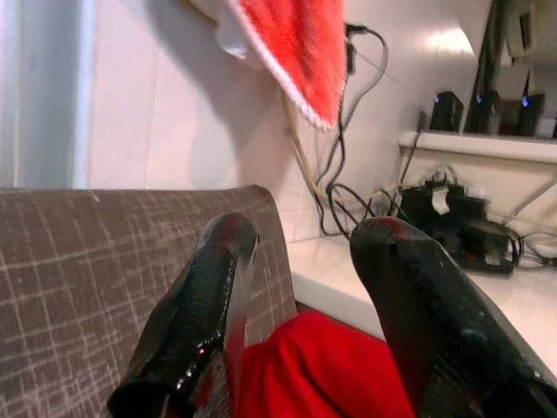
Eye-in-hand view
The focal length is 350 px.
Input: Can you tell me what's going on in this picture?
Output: Two dark gripper fingers reach toward a bright red cloth beside a dark, line-patterned panel, with another red fabric hanging above and black cables and devices by a white wall.
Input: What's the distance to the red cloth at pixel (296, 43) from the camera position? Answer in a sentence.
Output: The photo places the red cloth at pixel (296, 43) at a depth of 12.4 inches.
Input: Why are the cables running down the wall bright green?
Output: They aren't green; they're mostly black.
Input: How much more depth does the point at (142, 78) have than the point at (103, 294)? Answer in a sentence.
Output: From the camera, the point at (142, 78) is more distant than the point at (103, 294) by 2.3 inches.
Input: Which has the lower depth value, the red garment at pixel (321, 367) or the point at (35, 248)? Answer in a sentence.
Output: Between the point at (35, 248) and the red garment at pixel (321, 367), the nearer to the camera turns out to be the red garment at pixel (321, 367).
